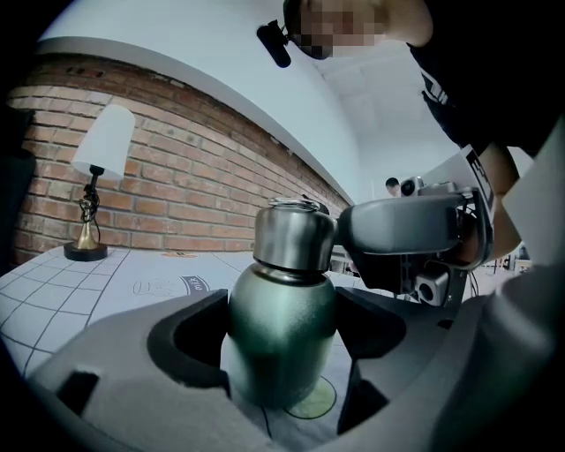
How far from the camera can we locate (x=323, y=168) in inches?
40.16

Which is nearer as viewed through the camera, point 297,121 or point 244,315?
point 244,315

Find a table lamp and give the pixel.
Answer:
[92,191]

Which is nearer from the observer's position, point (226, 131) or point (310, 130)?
point (226, 131)

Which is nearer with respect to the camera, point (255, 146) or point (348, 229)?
point (348, 229)

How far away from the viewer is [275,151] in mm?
791

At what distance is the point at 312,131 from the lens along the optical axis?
0.86 m

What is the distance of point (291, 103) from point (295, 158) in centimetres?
38.4

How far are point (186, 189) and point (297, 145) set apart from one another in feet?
2.24

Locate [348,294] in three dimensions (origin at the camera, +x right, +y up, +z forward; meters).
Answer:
(0.045, -0.047, 0.079)

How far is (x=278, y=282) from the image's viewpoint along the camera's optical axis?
0.238 feet

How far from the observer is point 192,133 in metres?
0.42

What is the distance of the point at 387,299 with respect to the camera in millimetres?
62

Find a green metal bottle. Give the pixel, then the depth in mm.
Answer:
(282,327), 62 mm

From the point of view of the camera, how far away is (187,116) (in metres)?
0.39

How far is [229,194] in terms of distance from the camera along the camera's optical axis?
1.908ft

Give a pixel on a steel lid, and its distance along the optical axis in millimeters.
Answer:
(295, 237), 72 millimeters

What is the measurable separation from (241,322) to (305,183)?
1.10 meters

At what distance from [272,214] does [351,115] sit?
3.08 metres

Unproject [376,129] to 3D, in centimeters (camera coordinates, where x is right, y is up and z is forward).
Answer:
(199.0, 201.9, 209.7)
